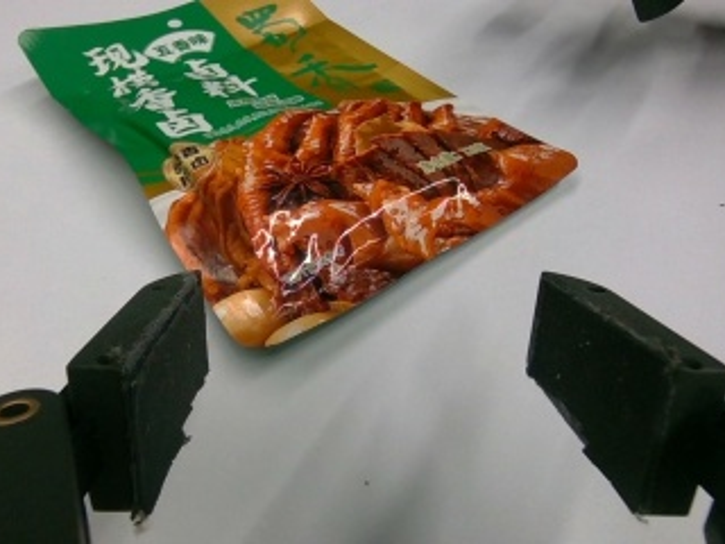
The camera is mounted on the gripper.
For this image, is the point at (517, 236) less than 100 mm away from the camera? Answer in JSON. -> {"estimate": false}
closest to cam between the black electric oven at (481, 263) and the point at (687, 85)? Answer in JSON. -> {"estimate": null}
